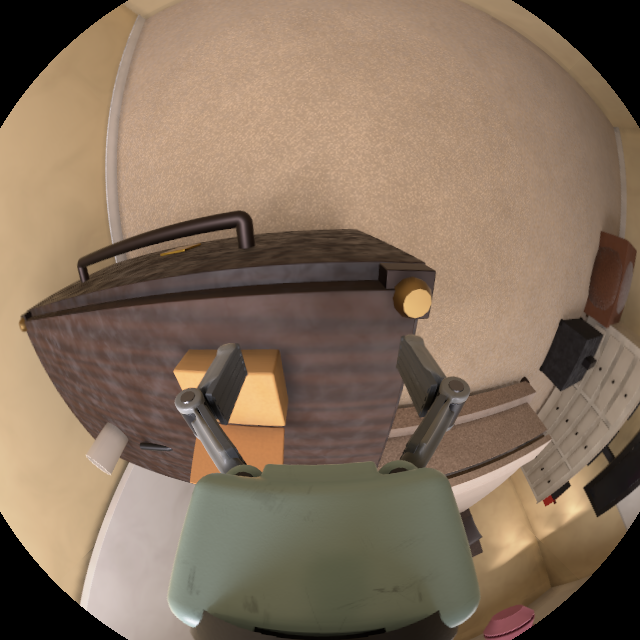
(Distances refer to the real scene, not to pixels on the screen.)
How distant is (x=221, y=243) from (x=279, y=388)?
1.734 ft

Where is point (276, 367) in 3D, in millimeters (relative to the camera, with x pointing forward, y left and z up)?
(259, 52, -56)

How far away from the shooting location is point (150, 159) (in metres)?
0.715

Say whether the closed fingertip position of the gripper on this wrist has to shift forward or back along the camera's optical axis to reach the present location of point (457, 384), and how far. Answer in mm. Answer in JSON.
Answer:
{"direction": "back", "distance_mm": 49}

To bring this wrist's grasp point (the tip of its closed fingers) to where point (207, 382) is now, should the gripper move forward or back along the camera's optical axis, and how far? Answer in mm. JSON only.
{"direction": "back", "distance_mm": 38}

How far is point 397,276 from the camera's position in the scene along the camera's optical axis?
0.248 m

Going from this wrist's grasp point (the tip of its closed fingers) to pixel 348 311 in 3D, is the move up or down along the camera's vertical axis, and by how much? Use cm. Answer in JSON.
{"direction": "up", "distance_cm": 3.2}

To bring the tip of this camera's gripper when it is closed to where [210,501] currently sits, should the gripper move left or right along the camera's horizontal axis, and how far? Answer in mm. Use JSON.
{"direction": "left", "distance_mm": 27}

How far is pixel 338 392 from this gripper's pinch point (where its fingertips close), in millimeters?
208

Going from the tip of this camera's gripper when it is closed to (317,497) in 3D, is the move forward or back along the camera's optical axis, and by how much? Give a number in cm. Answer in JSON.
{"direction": "back", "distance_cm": 9.4}

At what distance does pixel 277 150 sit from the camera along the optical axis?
0.773 meters

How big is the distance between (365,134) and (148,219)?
1.155 metres

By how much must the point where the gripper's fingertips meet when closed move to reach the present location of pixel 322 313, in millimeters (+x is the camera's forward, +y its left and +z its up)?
(128, -3, 29)

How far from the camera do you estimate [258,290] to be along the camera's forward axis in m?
0.265

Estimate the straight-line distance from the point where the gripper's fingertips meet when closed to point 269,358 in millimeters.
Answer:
148

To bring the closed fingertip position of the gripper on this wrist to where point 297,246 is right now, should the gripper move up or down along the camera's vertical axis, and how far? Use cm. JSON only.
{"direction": "up", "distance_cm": 16.1}

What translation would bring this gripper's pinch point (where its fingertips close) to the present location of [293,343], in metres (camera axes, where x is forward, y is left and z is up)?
(0.147, 0.034, -0.008)

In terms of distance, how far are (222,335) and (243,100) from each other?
110.9 cm

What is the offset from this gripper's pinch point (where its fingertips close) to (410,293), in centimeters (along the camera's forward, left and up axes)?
(9.7, -9.9, 5.1)

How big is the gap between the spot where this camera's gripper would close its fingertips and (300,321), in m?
0.136
